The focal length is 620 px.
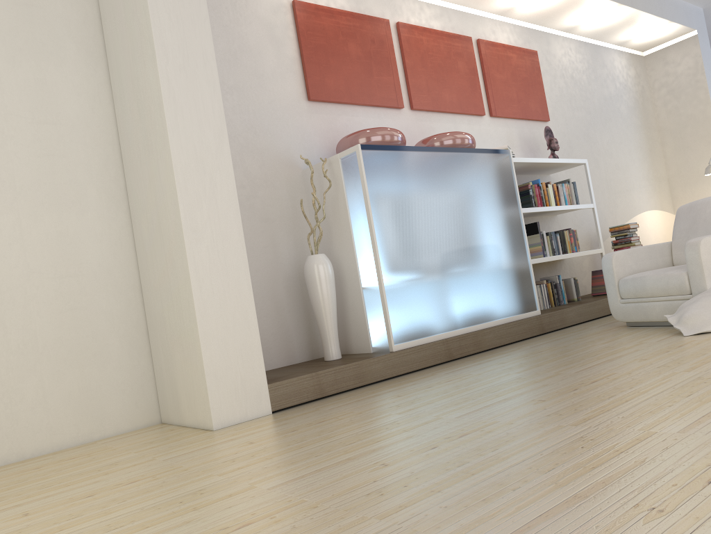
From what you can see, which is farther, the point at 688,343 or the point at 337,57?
the point at 337,57

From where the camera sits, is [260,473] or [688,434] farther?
[260,473]

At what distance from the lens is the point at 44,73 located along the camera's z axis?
360cm

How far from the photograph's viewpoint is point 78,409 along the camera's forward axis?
11.3 ft

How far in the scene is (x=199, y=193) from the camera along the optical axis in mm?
3305

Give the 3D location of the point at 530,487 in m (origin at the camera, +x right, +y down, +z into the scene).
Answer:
(0.45, 0.57, 1.59)

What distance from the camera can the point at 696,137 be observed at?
810 cm

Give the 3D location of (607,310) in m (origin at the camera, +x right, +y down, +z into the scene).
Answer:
(2.33, 0.40, 5.68)

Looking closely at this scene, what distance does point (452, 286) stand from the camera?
4.47m

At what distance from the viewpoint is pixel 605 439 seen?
1893 mm

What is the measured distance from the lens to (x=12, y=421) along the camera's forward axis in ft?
10.7

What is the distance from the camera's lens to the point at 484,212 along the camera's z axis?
482cm

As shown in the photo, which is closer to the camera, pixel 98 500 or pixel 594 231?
pixel 98 500

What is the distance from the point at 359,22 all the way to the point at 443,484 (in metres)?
4.35

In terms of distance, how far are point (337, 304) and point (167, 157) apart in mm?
1694

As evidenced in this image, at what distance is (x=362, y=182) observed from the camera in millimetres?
4109

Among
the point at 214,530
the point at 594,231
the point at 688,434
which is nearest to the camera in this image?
the point at 214,530

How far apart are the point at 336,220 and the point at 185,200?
135 cm

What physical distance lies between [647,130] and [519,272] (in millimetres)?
4588

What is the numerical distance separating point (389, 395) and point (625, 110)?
6.30 meters

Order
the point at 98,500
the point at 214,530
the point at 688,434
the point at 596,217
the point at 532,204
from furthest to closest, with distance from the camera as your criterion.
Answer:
the point at 596,217
the point at 532,204
the point at 98,500
the point at 688,434
the point at 214,530

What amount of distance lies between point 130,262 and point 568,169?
5031mm

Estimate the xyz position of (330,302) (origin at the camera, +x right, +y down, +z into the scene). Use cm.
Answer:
(-17, 24, 414)
